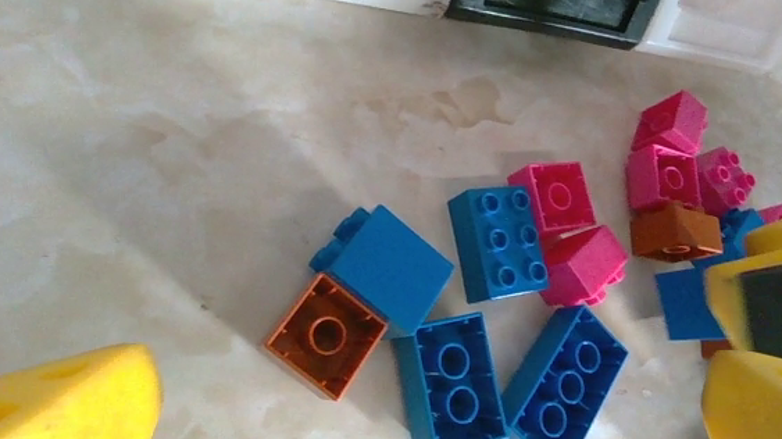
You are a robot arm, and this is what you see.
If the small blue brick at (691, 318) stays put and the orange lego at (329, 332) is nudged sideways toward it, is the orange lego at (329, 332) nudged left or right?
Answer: right
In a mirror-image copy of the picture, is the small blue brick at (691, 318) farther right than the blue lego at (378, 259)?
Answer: no
